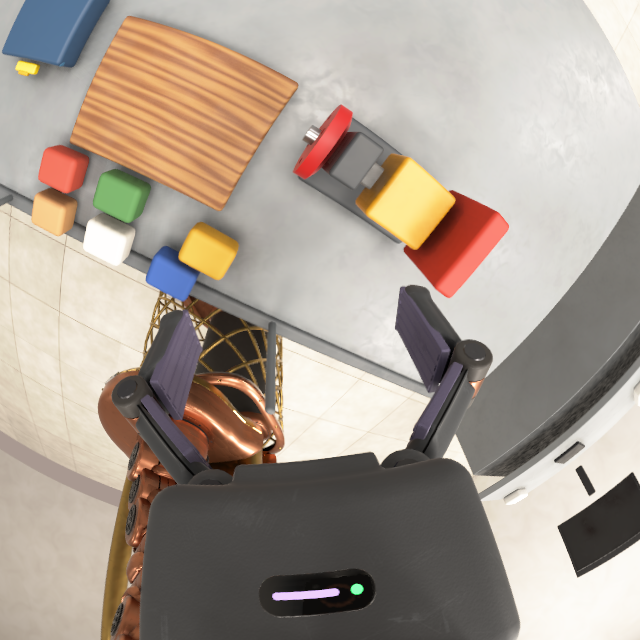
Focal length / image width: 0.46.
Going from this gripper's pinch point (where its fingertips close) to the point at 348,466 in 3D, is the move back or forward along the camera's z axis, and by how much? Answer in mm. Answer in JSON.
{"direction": "back", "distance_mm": 78}

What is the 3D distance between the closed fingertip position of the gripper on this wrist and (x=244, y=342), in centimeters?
94.6

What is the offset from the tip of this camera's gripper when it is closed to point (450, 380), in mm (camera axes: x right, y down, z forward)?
(52, 20, -50)

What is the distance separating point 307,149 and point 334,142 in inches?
2.17

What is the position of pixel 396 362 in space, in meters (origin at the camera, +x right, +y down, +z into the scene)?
(0.172, 0.096, 0.647)

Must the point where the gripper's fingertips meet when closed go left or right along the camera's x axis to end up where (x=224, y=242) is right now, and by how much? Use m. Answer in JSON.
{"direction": "left", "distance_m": 0.129}

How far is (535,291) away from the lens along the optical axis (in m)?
0.574

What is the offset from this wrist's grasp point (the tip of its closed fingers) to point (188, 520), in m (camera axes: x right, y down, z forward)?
(-0.014, 0.039, -0.092)

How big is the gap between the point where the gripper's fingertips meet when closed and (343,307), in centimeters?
41.4

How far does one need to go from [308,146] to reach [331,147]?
0.064 m

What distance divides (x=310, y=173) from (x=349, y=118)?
0.067 m

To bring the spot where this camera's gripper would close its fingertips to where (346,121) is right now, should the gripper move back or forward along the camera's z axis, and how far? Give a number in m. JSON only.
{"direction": "forward", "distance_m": 0.095}

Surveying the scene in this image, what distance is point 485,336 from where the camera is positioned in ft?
2.088

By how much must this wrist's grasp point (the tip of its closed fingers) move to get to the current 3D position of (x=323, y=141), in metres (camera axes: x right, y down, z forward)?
(0.014, -0.159, 0.097)

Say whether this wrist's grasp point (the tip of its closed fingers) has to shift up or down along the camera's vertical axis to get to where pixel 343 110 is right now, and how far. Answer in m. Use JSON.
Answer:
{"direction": "up", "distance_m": 0.197}

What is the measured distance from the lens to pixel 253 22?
252 mm

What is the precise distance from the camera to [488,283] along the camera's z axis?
0.548 metres

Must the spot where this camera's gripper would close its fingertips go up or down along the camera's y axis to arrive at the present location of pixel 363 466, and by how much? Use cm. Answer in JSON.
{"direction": "down", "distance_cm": 3.3}

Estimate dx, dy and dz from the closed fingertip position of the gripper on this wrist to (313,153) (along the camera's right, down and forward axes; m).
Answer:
(0.005, -0.150, 0.105)

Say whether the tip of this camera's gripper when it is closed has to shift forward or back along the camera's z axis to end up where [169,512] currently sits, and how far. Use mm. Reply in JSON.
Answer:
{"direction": "back", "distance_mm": 91}
